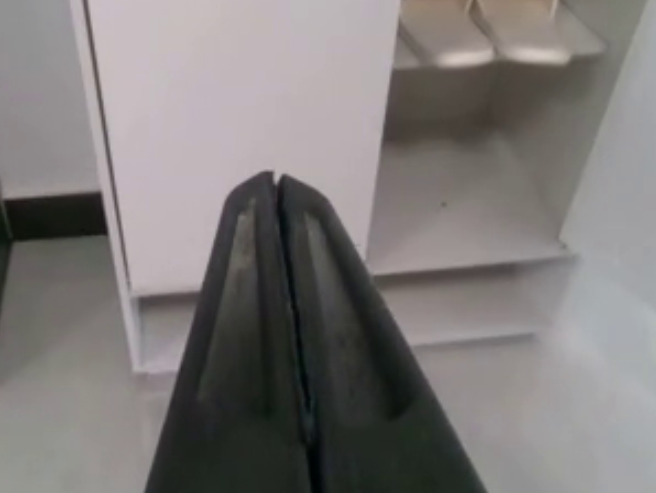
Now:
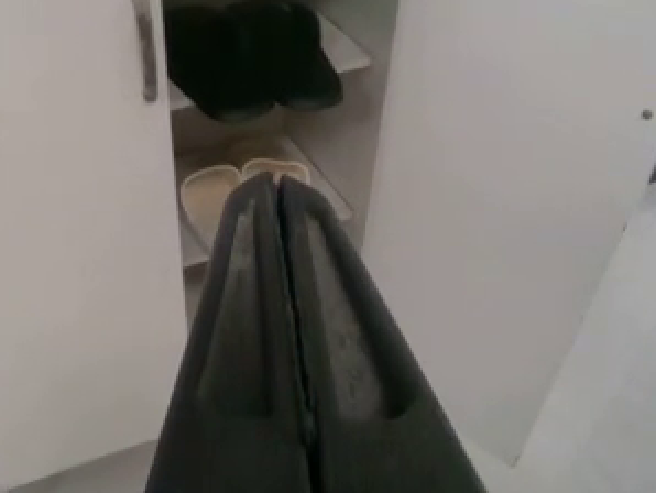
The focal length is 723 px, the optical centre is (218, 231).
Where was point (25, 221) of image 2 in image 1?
out of view
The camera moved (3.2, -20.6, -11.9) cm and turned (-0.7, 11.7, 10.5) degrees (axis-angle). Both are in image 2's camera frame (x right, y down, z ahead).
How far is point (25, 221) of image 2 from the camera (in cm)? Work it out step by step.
Match in image 1: out of view, so can't triangulate
Depth by eye ≈ 59.4 cm
